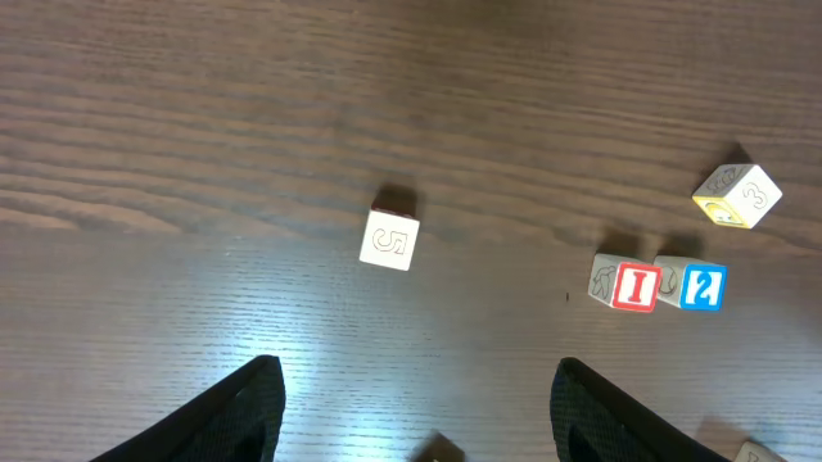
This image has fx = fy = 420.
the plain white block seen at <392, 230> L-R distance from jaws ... 12 millimetres to the left
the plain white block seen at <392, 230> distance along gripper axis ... 146 millimetres
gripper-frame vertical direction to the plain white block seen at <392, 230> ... down
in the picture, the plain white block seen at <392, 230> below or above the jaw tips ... above
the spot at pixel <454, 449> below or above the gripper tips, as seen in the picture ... below
